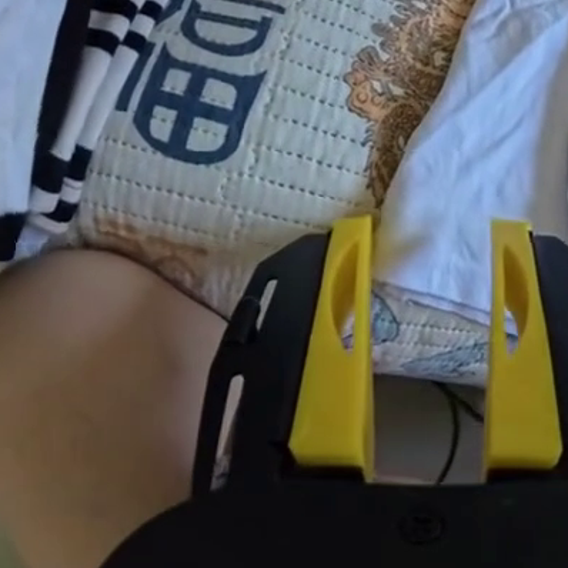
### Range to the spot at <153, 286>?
7.9 inches

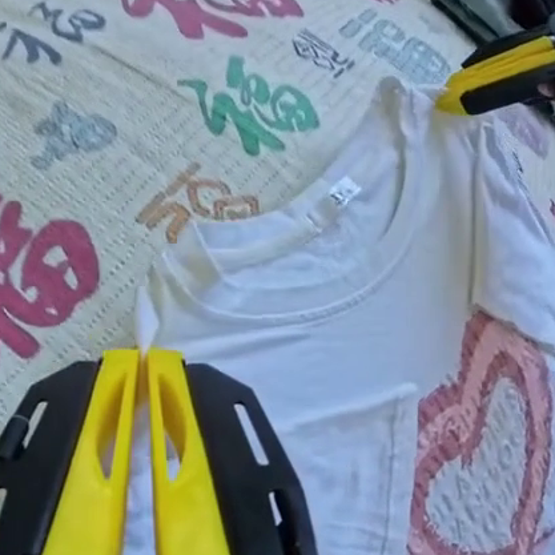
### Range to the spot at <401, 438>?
11.2 inches

